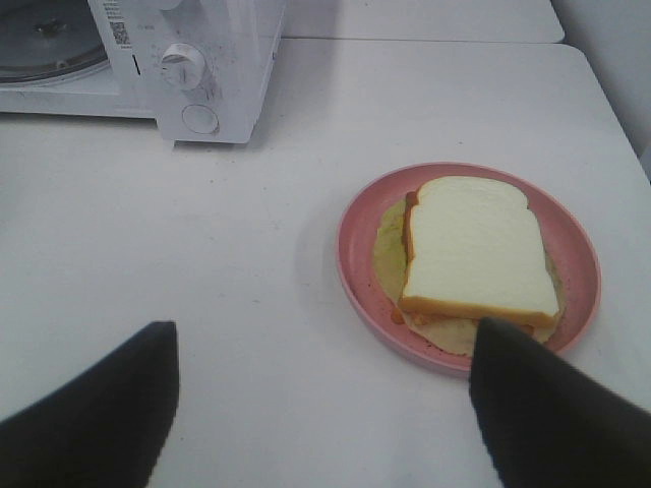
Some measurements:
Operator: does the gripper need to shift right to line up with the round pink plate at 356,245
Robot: yes
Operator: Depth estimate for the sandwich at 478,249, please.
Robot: about 39.6 cm
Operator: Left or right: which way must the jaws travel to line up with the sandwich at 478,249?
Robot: right
